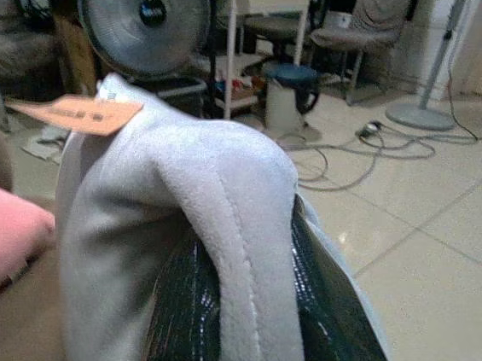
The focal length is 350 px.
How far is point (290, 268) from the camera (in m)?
0.060
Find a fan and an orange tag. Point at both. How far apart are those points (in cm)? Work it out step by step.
Fan: at (145, 15), depth ≈ 117.4 cm
Orange tag: at (111, 116), depth ≈ 12.9 cm
Offset in the image plane ≈ 53.3 cm
Depth offset = 117.4 − 12.9 = 104.5 cm
Distance = √(offset in the image plane² + depth offset²) = √(53.3² + 104.5²) = 117.3 cm
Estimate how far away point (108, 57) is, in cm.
122.8
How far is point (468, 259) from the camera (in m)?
1.069
